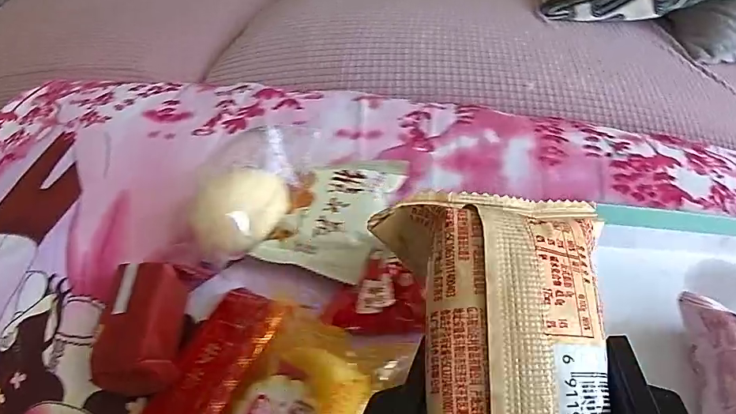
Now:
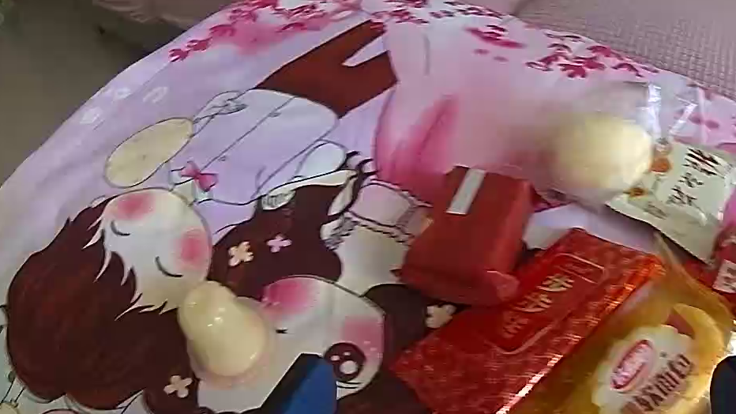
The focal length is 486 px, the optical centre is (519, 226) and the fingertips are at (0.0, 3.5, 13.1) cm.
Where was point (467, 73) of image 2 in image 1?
[139, 162]
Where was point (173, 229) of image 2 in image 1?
out of view
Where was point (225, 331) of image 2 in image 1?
out of view
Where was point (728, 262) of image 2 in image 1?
[368, 282]
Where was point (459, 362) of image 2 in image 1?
out of view
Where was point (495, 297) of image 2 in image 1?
[161, 381]
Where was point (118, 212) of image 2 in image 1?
out of view
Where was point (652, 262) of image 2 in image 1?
[274, 310]
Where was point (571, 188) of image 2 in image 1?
[216, 253]
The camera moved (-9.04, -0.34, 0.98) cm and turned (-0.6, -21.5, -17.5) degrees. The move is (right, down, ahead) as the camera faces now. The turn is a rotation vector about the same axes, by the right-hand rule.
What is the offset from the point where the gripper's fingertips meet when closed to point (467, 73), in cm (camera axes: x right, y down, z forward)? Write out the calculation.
In image 1: (139, 162)
Lens distortion: too large to triangulate
Depth ≈ 31.9 cm
Right of the camera ≈ -3.5 cm
Down from the camera ≈ -10.4 cm
From the fingertips = (right, down, depth) - fingertips = (-3.5, -10.4, 31.9) - (0.0, 3.5, 13.1) = (-3.5, -13.9, 18.8) cm
Would the fingertips close on that exact spot? no
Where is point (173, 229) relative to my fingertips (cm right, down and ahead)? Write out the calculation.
In image 1: out of view, so can't triangulate
Depth ≈ 21.4 cm
Right of the camera ≈ -18.7 cm
Down from the camera ≈ 0.2 cm
From the fingertips = (right, down, depth) - fingertips = (-18.7, 0.2, 21.4) - (0.0, 3.5, 13.1) = (-18.7, -3.3, 8.3) cm
Would the fingertips close on that exact spot? no
